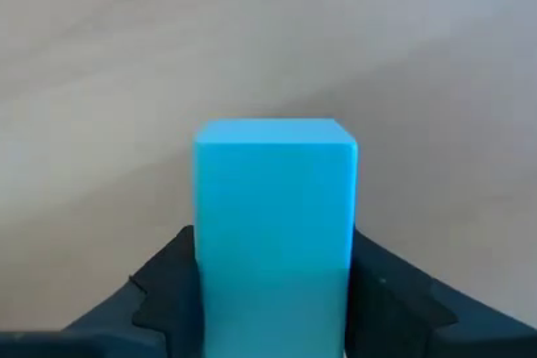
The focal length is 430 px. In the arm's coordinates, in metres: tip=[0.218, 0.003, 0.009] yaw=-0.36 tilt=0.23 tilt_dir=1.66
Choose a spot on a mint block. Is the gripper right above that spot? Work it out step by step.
Mint block: at (275, 215)
Spot straight below the gripper: (261, 247)
Error right in the image ~ 0.003 m
Error up in the image ~ 0.016 m
Image right, in the arm's axes = (cos(yaw), sin(yaw)) = (cos(-0.36), sin(-0.36)) = (0.936, -0.352)
Image up, in the arm's axes = (-sin(yaw), cos(yaw)) = (0.352, 0.936)
Move = error right * image right + error up * image up = 0.003 * (0.936, -0.352) + 0.016 * (0.352, 0.936) = (0.008, 0.014) m
New position = tip + move = (0.218, 0.003) + (0.008, 0.014) = (0.226, 0.017) m
Length of the move = sqrt(0.008**2 + 0.014**2) = 0.016 m
Lined up (within 0.02 m)? 0.016 < 0.02, so yes
